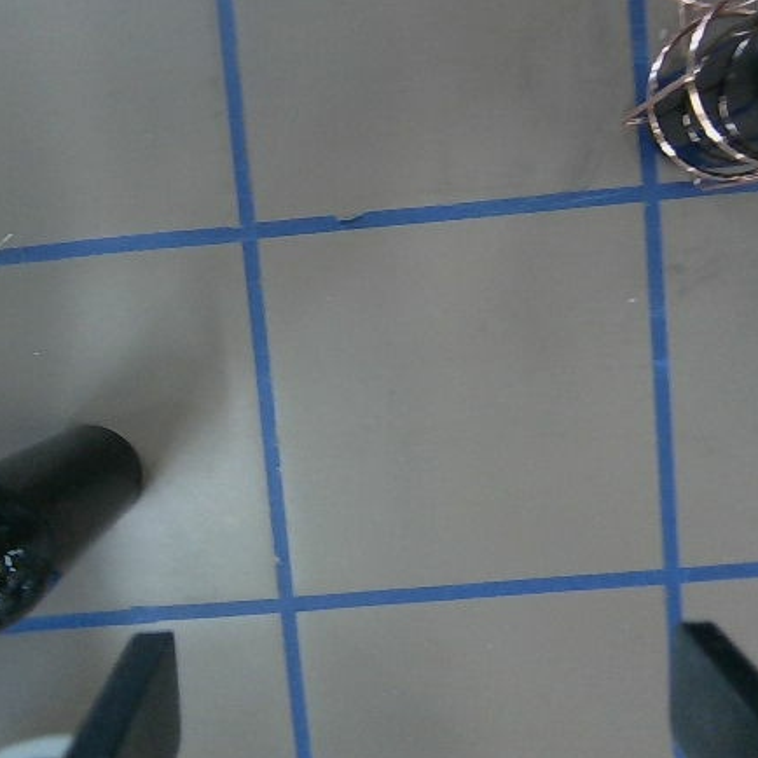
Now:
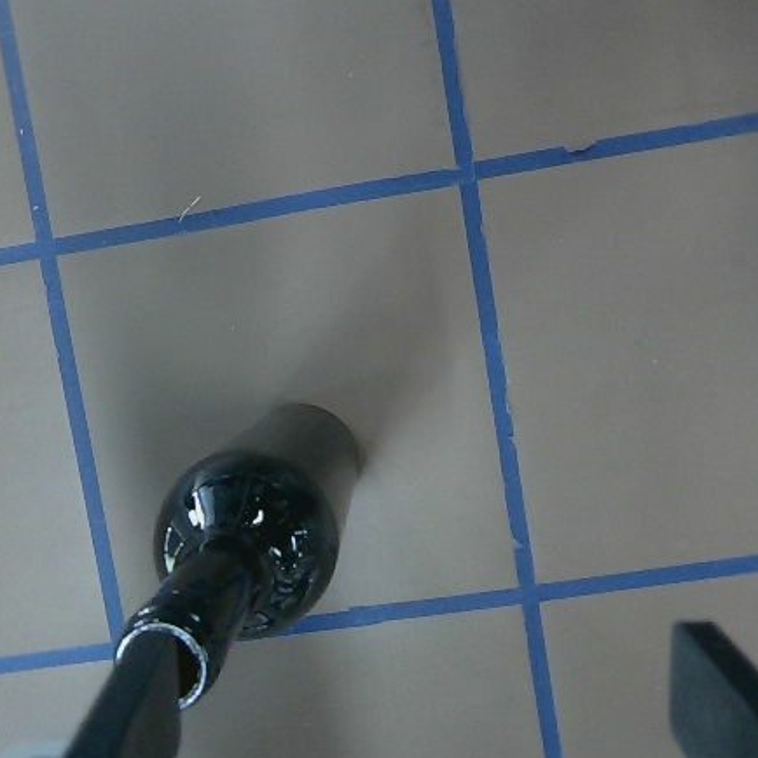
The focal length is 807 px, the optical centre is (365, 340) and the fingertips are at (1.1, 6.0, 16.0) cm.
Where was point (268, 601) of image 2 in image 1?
out of view
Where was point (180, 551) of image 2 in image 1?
out of view
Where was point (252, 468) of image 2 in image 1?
out of view
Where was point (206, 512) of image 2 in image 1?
out of view
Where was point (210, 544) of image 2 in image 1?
out of view
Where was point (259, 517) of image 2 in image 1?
out of view
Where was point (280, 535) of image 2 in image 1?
out of view
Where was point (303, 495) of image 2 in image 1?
[24, 521]
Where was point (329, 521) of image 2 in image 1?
[46, 543]
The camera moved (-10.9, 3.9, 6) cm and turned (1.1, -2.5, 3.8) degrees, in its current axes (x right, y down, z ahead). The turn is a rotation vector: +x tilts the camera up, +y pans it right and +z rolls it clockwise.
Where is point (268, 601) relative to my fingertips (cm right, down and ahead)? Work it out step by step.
Match in image 1: out of view, so can't triangulate
Depth by eye ≈ 28.5 cm
Right of the camera = (x − centre x) × depth ÷ focal length = (268 − 365) × 28.5 ÷ 807 = -3.4 cm
Down from the camera = (y − centre y) × depth ÷ focal length = (601 − 340) × 28.5 ÷ 807 = 9.2 cm
Offset = (right, down, depth) − fingertips = (-3.4, 9.2, 28.5) − (1.1, 6.0, 16.0) = (-4.5, 3.2, 12.5) cm
Between the fingers? no
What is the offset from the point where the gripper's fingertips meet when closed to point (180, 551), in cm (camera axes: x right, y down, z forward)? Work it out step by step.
Match in image 1: out of view, so can't triangulate
Depth by eye ≈ 29.1 cm
Right of the camera = (x − centre x) × depth ÷ focal length = (180 − 365) × 29.1 ÷ 807 = -6.7 cm
Down from the camera = (y − centre y) × depth ÷ focal length = (551 − 340) × 29.1 ÷ 807 = 7.6 cm
Offset = (right, down, depth) − fingertips = (-6.7, 7.6, 29.1) − (1.1, 6.0, 16.0) = (-7.8, 1.6, 13.1) cm
Between the fingers? no
